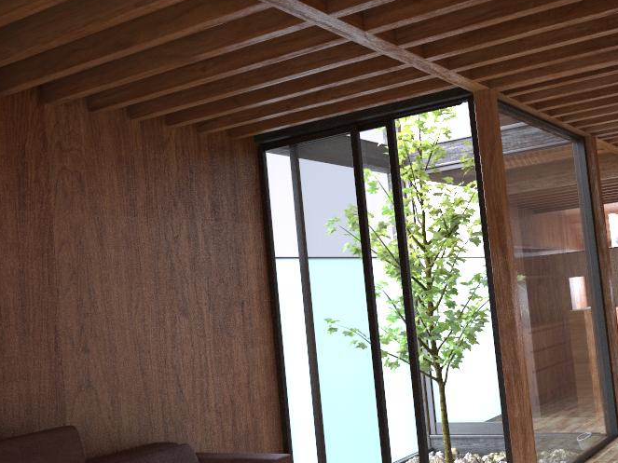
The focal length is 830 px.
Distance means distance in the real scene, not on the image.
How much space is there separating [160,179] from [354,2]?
1.96 m

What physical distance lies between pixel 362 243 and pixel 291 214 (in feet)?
1.88

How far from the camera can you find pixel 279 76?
4.02m

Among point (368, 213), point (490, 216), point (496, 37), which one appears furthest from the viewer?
point (368, 213)

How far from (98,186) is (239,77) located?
0.93 metres

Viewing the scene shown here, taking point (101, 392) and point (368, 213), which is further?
point (368, 213)

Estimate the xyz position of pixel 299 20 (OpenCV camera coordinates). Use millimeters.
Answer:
(-36, -833, 3273)

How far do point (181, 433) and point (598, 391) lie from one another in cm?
309

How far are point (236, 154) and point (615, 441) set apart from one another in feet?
11.2

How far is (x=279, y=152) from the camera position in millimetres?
5410

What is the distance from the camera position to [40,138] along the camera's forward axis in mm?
4069

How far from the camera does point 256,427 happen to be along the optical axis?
5.12 metres

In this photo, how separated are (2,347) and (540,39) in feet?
9.31

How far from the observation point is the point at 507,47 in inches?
156

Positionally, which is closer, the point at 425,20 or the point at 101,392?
the point at 425,20

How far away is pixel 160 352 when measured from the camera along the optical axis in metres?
4.53

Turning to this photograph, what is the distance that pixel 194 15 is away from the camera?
3206mm

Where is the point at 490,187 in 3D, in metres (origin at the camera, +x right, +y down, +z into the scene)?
(1.01, -0.24, 4.54)

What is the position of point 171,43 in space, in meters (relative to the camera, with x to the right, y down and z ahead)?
(-0.60, -0.82, 3.66)

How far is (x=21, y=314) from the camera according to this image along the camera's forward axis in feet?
12.6

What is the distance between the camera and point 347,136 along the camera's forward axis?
5.12 metres

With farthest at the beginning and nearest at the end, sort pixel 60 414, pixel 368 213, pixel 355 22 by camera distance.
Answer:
pixel 368 213
pixel 60 414
pixel 355 22
